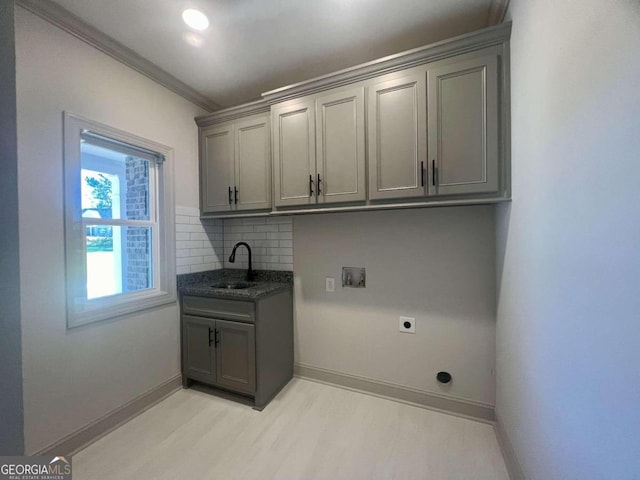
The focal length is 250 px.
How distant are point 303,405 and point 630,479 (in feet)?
6.09

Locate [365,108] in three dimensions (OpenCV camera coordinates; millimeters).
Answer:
(323, -935, 1781)

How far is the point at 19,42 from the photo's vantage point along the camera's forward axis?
1.38 m

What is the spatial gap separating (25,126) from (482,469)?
3.23 metres

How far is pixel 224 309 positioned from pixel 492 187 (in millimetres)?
2116

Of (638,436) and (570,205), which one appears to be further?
(570,205)

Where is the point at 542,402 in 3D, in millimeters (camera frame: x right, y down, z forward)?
(915, 669, 1031)

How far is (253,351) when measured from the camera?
1979 mm

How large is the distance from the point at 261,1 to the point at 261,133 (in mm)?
898

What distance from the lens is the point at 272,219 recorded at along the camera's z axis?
8.42 ft

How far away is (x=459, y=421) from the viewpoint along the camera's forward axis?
1.82 meters

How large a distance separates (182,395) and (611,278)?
279cm

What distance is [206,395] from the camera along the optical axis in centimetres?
219

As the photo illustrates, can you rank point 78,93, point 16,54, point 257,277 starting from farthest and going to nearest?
point 257,277
point 78,93
point 16,54

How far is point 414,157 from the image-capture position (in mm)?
1650

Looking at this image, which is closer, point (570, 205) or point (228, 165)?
point (570, 205)

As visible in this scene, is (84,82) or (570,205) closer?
(570,205)

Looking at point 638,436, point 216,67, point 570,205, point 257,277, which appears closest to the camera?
point 638,436

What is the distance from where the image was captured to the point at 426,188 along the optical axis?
162 centimetres

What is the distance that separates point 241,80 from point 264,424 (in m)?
2.81

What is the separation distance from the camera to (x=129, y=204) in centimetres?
206

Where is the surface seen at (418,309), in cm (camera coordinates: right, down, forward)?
(80, 56, 203)

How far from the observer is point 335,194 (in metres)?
1.89
